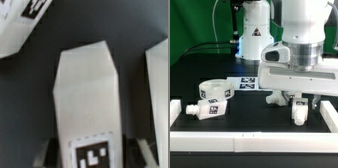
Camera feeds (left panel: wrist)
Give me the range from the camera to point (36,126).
10.4 centimetres
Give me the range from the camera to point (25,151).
10.7 centimetres
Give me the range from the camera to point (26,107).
10.2 centimetres
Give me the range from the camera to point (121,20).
9.4 centimetres
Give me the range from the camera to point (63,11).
9.3 centimetres
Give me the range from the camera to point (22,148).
10.6 centimetres
